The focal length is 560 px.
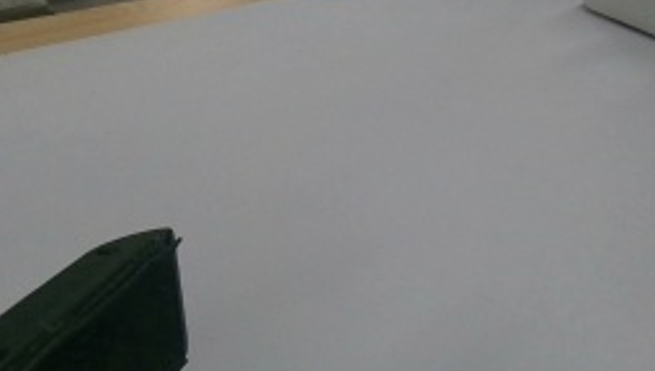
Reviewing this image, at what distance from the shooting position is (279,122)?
0.296 meters

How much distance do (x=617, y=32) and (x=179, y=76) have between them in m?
0.314

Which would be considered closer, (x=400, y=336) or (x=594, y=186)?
(x=400, y=336)

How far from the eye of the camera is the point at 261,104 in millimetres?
311

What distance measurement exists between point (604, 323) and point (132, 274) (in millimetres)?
176

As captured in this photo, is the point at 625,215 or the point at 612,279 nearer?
the point at 612,279

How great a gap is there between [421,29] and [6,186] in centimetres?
27.0

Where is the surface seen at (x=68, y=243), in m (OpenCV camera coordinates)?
(-0.098, 0.023, 0.226)

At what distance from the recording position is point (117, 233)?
0.231 m

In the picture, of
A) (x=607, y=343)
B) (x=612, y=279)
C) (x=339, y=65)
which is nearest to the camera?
(x=607, y=343)

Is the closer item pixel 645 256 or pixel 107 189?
pixel 645 256

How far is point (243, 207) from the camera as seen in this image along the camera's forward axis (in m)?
0.244

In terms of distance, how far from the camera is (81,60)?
1.127ft

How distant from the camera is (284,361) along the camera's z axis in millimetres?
183

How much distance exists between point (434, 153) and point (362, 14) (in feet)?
0.577

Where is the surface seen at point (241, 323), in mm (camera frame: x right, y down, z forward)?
(-29, 48, 196)

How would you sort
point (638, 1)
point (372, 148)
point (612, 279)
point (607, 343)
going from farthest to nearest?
point (638, 1)
point (372, 148)
point (612, 279)
point (607, 343)

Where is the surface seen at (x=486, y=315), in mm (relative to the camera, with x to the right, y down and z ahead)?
(58, 47, 197)

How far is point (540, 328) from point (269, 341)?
3.76 inches

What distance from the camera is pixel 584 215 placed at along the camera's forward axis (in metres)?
0.241

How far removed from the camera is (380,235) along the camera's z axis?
23.0 cm

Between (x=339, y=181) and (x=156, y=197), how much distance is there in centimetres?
7.9

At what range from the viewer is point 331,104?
31.3cm
